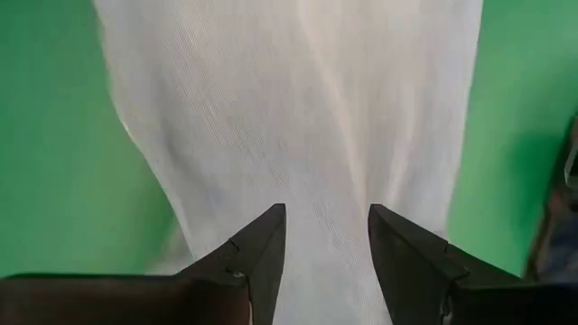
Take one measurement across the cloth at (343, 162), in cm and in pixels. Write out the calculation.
Actual size ≈ 20.8 cm
Edges: (149, 162), (458, 162)
Apparent size = 458 - 149 = 309 px
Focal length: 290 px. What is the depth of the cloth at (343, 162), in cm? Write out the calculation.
Distance from the camera = focal length × actual size / apparent size = 290 × 20.8 / 309 = 19.5 cm
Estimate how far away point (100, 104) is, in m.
0.15
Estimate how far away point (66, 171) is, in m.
0.15
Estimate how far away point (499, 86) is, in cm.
22.1
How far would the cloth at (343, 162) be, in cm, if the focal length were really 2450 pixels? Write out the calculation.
Distance from the camera = focal length × actual size / apparent size = 2450 × 20.8 / 309 = 164.9 cm
